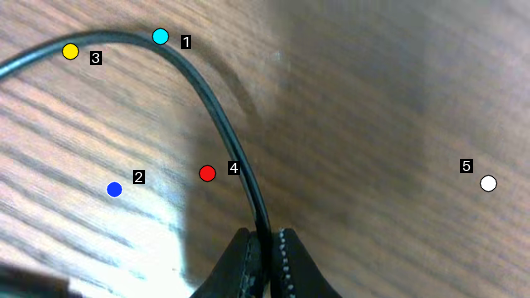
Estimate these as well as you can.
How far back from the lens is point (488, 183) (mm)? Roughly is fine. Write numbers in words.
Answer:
One hundred sixteen millimetres.
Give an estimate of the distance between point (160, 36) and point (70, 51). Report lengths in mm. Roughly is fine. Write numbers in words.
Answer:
Thirty-five millimetres.
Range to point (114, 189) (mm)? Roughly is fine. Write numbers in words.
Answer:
One hundred five millimetres.
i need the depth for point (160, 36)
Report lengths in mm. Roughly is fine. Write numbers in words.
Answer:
One hundred six millimetres.
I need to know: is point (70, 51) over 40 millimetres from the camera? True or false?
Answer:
True.
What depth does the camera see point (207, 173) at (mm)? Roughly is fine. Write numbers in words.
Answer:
One hundred eight millimetres.
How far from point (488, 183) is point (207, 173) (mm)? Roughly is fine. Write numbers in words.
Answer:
One hundred twenty-one millimetres.
